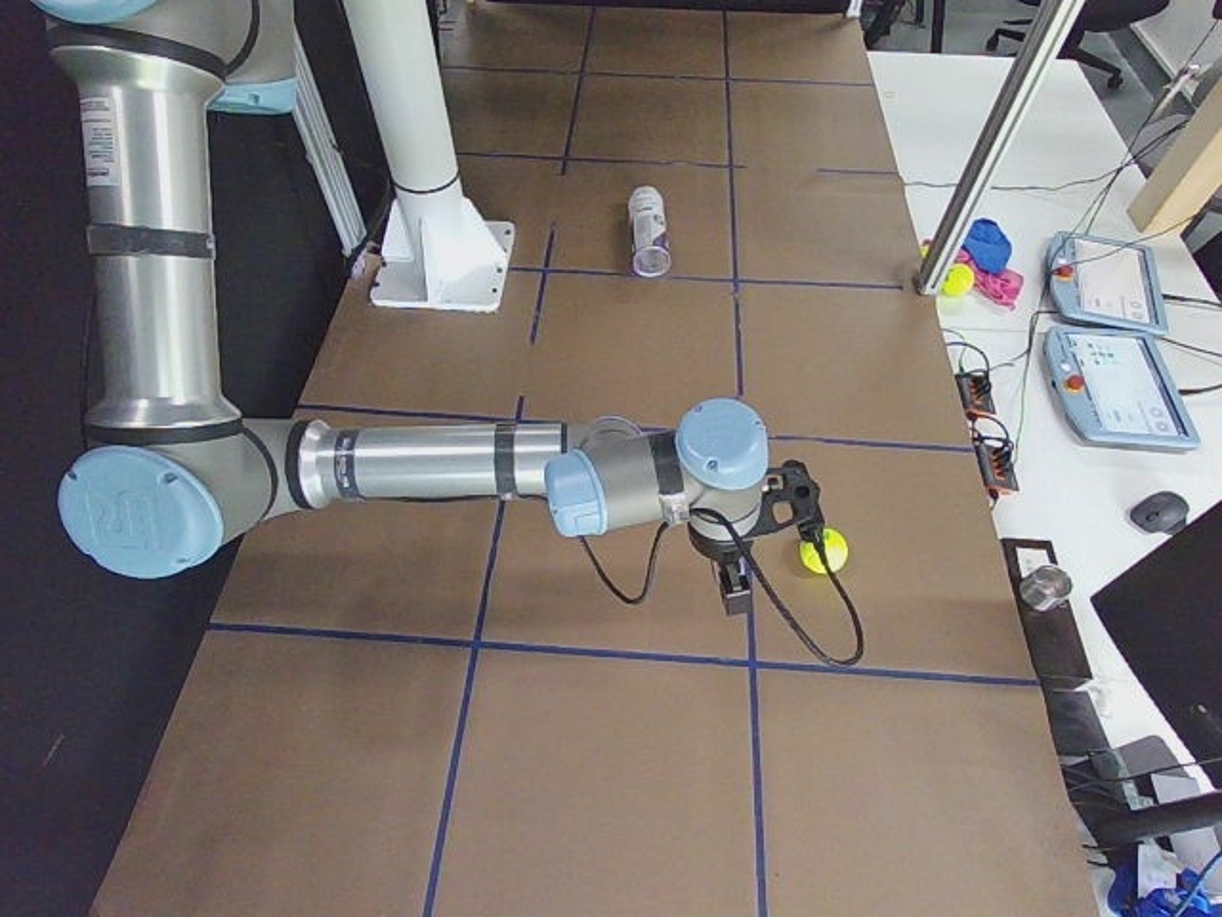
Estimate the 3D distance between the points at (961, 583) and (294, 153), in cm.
137.6
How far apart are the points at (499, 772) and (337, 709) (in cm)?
24.3
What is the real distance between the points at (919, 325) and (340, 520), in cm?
113.5
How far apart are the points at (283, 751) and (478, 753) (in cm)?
25.9
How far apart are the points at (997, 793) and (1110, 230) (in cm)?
146.0
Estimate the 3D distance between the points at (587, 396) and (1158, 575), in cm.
87.1
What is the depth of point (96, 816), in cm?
98.1
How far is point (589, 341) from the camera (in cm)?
136.4
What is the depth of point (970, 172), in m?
1.235
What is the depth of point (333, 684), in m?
0.986
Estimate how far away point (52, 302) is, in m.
0.790
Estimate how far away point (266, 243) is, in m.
1.280
